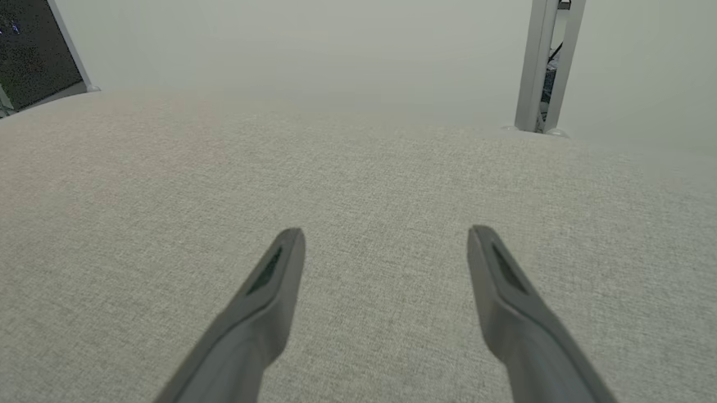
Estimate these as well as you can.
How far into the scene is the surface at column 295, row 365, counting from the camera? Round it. It's 0.18m away.
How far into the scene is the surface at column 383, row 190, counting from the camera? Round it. It's 0.28m away.
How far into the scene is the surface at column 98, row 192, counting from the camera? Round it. It's 0.31m away.
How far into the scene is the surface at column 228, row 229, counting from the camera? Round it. It's 0.26m away.
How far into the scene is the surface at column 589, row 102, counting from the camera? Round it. It's 0.59m away.
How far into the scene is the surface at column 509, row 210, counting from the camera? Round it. It's 0.25m away.
